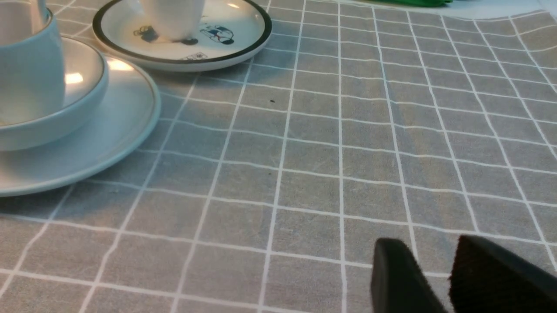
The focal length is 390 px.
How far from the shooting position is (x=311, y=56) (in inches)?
16.98

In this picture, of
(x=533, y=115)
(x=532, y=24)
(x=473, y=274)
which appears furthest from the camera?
(x=532, y=24)

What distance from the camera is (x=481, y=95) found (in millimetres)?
406

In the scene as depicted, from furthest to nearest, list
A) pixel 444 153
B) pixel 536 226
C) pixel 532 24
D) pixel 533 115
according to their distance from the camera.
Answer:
pixel 532 24 > pixel 533 115 > pixel 444 153 > pixel 536 226

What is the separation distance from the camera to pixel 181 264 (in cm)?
23.9

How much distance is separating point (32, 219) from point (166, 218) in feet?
0.270

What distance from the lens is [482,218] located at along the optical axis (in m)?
0.288

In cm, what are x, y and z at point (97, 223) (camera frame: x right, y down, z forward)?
(-12.1, 3.8, 25.4)

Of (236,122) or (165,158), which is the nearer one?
(165,158)

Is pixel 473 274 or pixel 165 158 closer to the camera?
pixel 473 274

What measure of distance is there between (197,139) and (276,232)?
0.109m

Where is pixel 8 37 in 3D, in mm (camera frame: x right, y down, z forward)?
(-192, -88, 273)

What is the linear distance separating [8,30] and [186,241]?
0.639 feet

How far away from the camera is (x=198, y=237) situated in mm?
254

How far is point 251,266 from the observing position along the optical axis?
243 millimetres

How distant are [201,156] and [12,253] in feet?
0.439

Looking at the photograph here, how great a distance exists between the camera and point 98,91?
0.279 m

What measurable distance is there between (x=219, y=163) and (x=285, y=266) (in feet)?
0.330

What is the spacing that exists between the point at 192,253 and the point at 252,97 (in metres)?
0.172

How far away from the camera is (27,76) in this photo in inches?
10.09

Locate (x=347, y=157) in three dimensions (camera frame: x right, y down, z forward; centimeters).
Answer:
(5.0, -0.5, 32.2)

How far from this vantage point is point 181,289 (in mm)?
228

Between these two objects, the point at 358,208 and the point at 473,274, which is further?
the point at 358,208
